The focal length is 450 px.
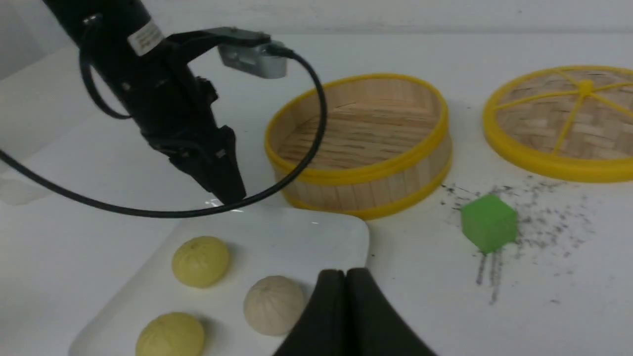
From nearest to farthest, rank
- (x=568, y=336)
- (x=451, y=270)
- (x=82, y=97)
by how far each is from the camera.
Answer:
1. (x=568, y=336)
2. (x=451, y=270)
3. (x=82, y=97)

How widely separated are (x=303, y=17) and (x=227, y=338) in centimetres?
75.2

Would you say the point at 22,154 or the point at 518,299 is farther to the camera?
the point at 22,154

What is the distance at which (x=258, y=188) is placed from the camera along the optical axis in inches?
22.44

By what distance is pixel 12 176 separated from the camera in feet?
2.492

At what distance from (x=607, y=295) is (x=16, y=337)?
551 millimetres

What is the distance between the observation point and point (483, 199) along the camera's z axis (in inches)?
16.21

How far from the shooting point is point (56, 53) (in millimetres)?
1354

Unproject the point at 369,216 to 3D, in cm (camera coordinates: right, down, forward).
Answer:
(4.6, 3.2, 47.2)

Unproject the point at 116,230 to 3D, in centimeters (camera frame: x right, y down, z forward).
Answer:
(-26.4, 5.6, 56.9)

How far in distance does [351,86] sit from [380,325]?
0.550 m

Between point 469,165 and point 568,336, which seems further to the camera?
point 469,165

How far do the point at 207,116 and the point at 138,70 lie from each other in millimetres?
63

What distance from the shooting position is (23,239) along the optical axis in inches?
23.72

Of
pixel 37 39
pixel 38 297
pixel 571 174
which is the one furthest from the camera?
pixel 37 39

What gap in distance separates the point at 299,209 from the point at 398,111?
0.662 ft

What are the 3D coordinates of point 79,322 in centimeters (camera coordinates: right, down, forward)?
(-25.0, 13.8, 45.6)

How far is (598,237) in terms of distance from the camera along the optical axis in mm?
391

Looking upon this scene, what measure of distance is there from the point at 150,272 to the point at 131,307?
4.5 centimetres

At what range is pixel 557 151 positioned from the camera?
461 mm

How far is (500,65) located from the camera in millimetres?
667

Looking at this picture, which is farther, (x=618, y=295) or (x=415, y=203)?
(x=415, y=203)

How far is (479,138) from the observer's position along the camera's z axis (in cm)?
54.3
